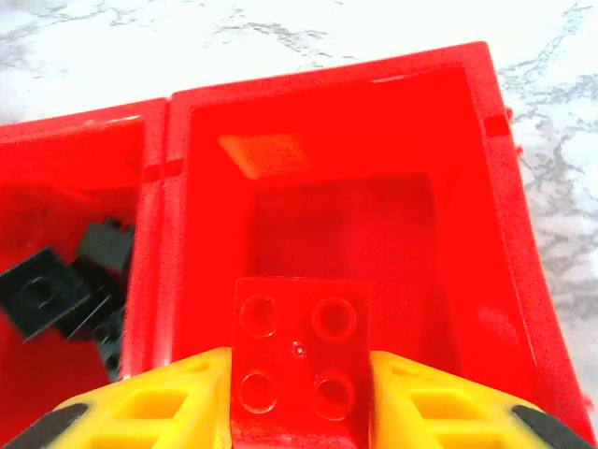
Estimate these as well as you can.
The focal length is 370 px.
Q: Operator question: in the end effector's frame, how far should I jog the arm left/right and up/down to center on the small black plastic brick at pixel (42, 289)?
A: Left: 12.0 cm, then down: 2.4 cm.
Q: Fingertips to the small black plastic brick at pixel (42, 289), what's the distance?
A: Approximately 14.1 cm.
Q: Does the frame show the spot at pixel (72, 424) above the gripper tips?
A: No.
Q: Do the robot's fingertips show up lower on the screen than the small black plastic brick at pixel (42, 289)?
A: Yes.
